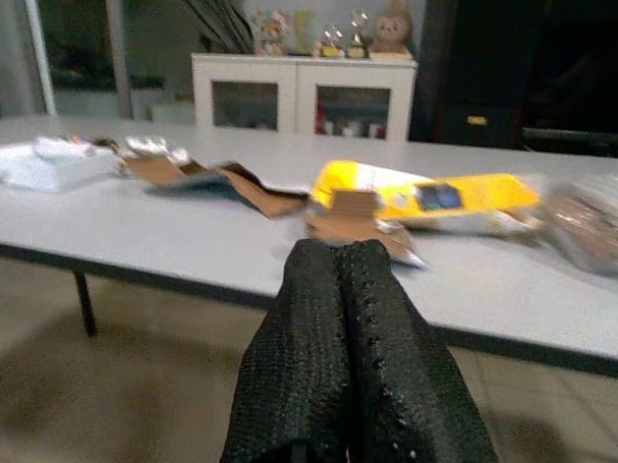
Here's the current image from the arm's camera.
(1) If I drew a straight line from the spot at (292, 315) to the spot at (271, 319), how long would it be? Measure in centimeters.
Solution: ~0.5 cm
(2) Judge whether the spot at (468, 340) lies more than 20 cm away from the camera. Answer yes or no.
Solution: yes
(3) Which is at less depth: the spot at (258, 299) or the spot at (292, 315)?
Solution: the spot at (292, 315)
